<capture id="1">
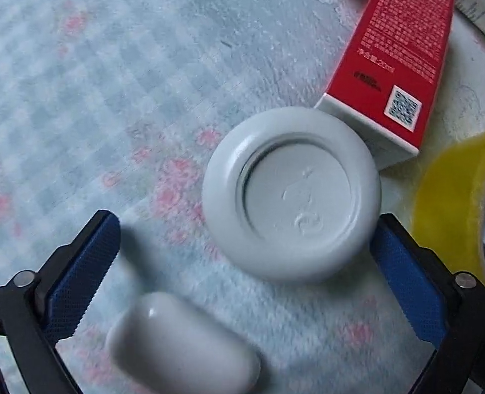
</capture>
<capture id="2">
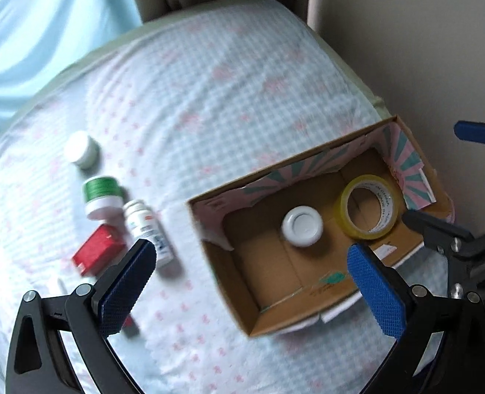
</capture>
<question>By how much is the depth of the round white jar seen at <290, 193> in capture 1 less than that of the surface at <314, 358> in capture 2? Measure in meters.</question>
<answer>0.187</answer>
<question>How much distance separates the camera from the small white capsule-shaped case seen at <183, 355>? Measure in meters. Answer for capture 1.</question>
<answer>0.106</answer>
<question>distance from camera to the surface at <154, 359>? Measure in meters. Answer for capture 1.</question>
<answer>0.106</answer>
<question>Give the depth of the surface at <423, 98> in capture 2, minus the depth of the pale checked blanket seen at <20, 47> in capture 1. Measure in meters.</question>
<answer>0.269</answer>
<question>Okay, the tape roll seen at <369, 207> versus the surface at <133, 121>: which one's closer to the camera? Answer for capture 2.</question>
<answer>tape roll seen at <369, 207></answer>
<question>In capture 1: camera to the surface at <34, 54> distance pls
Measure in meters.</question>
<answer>0.122</answer>
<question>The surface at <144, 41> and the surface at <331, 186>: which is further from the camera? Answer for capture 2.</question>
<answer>surface at <144, 41></answer>
